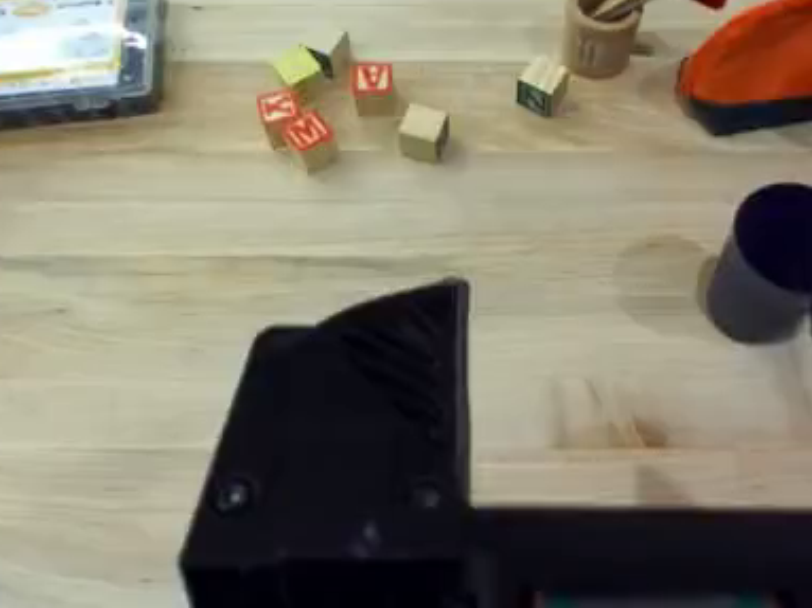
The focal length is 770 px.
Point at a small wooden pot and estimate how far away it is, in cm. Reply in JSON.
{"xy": [596, 43], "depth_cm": 60.2}
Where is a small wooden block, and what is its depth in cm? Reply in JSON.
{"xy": [541, 87], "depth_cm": 59.5}
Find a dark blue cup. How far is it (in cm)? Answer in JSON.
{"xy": [796, 248], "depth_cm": 49.8}
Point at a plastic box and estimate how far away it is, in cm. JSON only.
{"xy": [18, 54], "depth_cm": 60.4}
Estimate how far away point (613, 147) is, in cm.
60.5
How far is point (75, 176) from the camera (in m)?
0.59
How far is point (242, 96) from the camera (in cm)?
63.0
